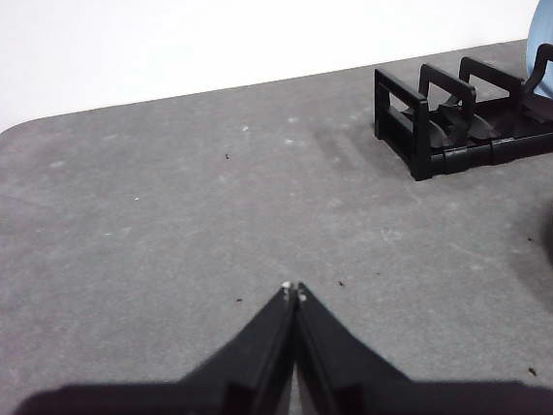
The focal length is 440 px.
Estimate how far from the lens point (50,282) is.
352 mm
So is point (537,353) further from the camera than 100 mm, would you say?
yes
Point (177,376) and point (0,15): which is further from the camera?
point (0,15)
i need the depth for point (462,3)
753 mm
